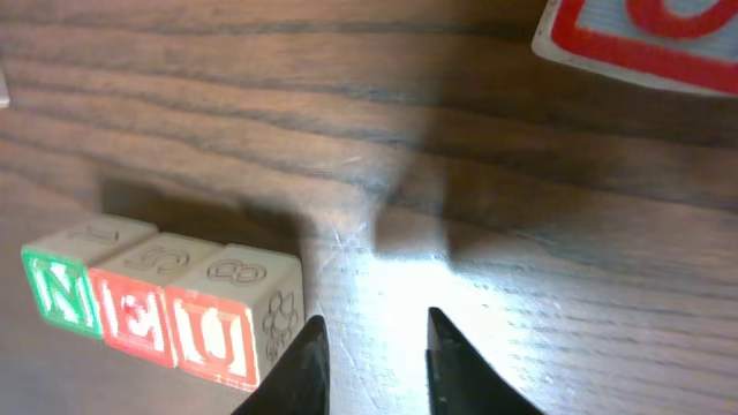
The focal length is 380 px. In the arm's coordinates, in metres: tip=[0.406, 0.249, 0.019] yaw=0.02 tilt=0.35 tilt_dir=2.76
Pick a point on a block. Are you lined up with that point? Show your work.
Block: pixel (58, 257)
Where the gripper would land: (392, 292)
Offset right in the image ~ -0.105 m
Offset up in the image ~ 0.009 m
Image right, in the arm's axes = (cos(yaw), sin(yaw)) = (cos(0.02), sin(0.02)) = (1.000, 0.020)
Image up, in the arm's axes = (-sin(yaw), cos(yaw)) = (-0.020, 1.000)
Move = offset right * image right + offset up * image up = -0.105 * (1.000, 0.020) + 0.009 * (-0.020, 1.000) = (-0.105, 0.007) m
New position = tip + move = (0.406, 0.249) + (-0.105, 0.007) = (0.301, 0.256) m
Distance to move = sqrt((-0.105)**2 + 0.007**2) = 0.105 m
Lined up (within 0.02 m)? 0.105 >= 0.02, so no
